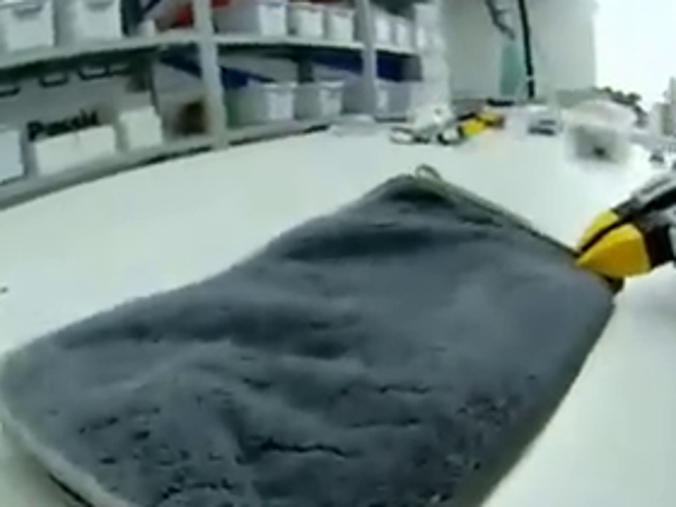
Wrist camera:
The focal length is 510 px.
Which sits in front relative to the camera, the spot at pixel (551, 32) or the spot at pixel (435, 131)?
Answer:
The spot at pixel (435, 131).
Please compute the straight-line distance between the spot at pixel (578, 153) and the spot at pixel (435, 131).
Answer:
338mm.
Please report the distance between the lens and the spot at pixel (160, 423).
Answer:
134mm.
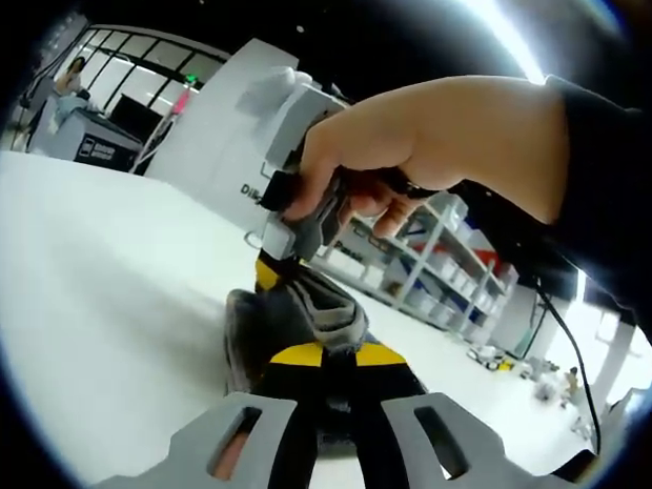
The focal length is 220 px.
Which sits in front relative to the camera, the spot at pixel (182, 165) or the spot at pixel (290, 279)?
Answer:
The spot at pixel (290, 279).
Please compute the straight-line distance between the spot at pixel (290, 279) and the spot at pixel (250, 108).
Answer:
127mm.
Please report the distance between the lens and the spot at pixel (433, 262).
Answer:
2829mm.
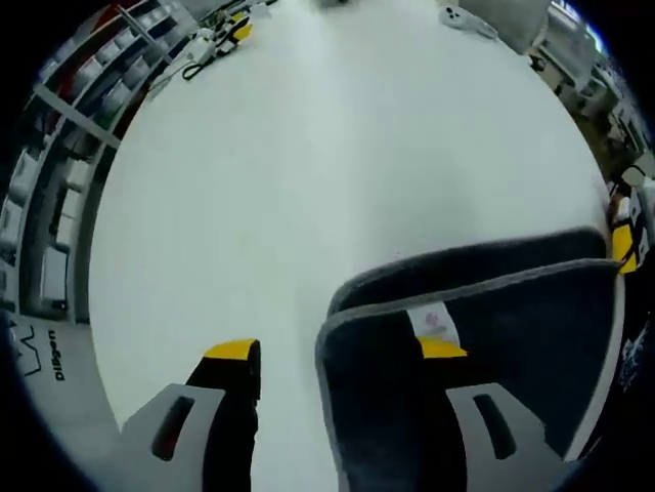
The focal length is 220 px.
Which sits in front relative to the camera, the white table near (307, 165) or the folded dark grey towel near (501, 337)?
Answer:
The folded dark grey towel.
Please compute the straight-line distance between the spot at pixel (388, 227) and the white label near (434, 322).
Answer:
82mm.
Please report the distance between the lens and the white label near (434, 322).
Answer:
129mm.
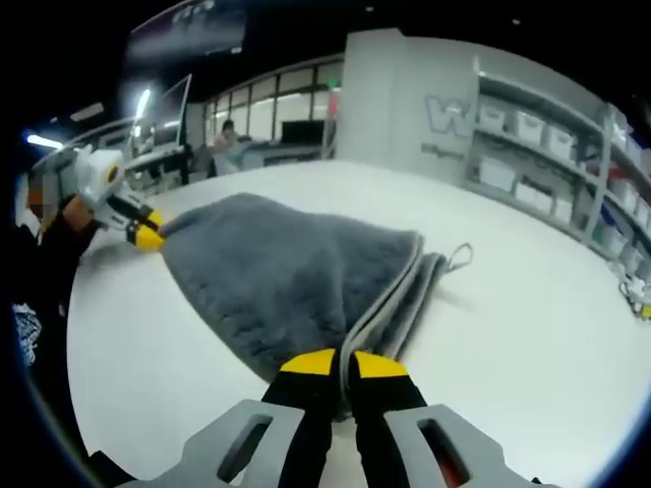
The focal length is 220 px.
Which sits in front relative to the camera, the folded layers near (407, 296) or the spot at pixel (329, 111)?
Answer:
The folded layers near (407, 296).
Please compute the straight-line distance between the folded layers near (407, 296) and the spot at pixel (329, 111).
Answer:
2868mm.
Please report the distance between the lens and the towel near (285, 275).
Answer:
173mm.
